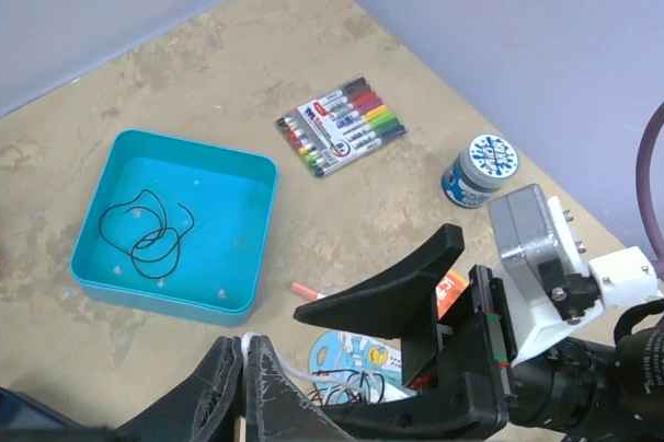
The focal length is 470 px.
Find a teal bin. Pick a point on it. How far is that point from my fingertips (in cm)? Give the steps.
Where the fingertips would meet: pixel (246, 346), depth ≈ 14.8 cm
Teal bin: pixel (169, 251), depth ≈ 52.8 cm
Ahead = object depth − fingertip depth = 52.8 − 14.8 = 38.0 cm
Right of the fingertips ≈ -10.6 cm
Down from the fingertips ≈ -4.3 cm
Straight-line distance = √(ahead² + right² + down²) = √(38.0² + (-10.6)² + (-4.3)²) = 39.7 cm
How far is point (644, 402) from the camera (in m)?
0.220
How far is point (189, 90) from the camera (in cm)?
61.3
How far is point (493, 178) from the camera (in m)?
0.533
